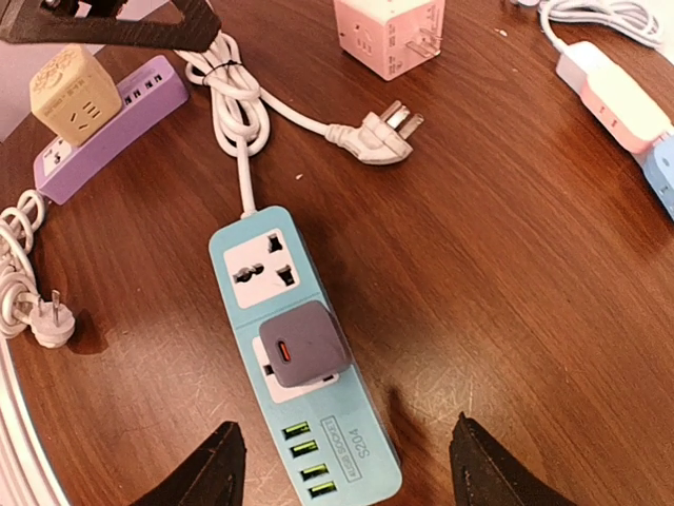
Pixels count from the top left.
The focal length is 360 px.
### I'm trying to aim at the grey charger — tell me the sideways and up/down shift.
Left by 1.6 cm / up by 0.4 cm

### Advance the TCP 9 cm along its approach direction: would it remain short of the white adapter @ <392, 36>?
Yes

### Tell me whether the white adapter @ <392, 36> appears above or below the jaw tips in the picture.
Above

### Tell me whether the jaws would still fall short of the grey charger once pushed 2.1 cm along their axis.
Yes

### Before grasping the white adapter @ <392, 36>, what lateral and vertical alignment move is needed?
Right by 3.2 cm / up by 13.6 cm

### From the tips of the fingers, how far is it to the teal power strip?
6.3 cm

